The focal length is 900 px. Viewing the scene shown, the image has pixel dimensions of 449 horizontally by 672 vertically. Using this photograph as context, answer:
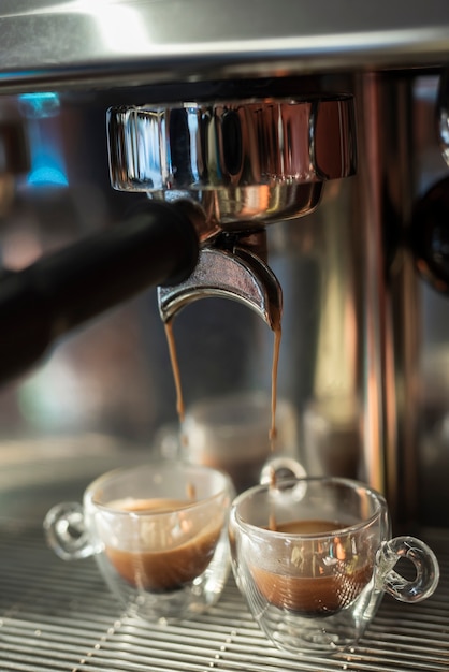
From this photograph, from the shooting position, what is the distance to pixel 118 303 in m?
0.30

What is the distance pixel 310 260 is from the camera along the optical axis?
52 centimetres

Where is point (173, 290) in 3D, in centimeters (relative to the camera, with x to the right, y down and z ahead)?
(-2, -2, 42)

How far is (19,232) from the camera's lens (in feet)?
1.94

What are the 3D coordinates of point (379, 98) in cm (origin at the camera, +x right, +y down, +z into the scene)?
(8, -13, 48)

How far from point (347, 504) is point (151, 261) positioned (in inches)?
9.6

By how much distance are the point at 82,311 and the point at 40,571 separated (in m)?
0.32

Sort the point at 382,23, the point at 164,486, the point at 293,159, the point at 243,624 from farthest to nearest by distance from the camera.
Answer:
the point at 164,486 > the point at 243,624 > the point at 293,159 > the point at 382,23

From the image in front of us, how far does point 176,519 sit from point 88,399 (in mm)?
139

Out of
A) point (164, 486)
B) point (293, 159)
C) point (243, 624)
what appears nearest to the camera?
point (293, 159)

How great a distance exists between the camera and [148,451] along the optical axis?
0.61 metres

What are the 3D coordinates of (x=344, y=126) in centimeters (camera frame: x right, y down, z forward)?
(5, -9, 39)

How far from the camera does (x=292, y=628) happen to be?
1.48 feet

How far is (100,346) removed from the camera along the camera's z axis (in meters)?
0.59

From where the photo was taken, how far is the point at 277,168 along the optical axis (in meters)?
0.36

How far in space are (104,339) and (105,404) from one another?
1.8 inches

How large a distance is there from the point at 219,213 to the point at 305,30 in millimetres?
103

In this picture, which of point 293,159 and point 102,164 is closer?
point 293,159

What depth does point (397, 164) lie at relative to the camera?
501 millimetres

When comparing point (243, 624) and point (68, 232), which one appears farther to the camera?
point (68, 232)

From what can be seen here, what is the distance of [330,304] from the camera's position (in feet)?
1.71

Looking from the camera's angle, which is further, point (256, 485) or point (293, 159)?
point (256, 485)

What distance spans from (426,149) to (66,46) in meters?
0.25
